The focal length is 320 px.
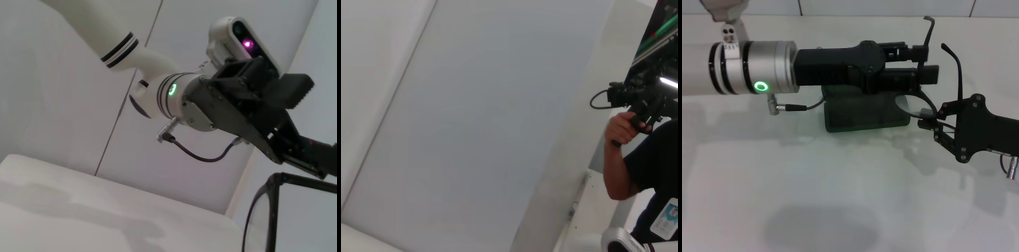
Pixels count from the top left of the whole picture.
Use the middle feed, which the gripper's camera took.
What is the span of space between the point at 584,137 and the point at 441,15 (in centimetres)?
112.7

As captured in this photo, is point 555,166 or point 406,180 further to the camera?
point 555,166

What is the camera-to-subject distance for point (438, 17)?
2.397 feet

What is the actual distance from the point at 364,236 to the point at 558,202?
1.103m

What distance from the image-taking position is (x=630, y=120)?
75.3 cm

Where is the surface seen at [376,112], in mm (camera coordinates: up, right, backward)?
(32, -278, -696)

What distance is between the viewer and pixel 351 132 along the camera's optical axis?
62.6cm

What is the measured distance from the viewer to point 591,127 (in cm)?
168.7

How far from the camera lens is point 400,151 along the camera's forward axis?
723 millimetres

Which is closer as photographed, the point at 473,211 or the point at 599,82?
the point at 473,211

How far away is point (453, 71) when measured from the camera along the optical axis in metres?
0.729

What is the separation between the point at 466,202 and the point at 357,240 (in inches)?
9.20

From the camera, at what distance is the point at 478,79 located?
2.387ft

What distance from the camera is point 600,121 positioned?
1.718 m

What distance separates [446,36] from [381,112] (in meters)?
0.222

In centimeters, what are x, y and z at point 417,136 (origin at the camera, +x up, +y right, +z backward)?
(-2.0, -20.0, -72.4)

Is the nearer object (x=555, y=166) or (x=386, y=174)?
(x=386, y=174)

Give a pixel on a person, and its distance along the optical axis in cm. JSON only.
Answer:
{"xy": [635, 158], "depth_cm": 88.8}
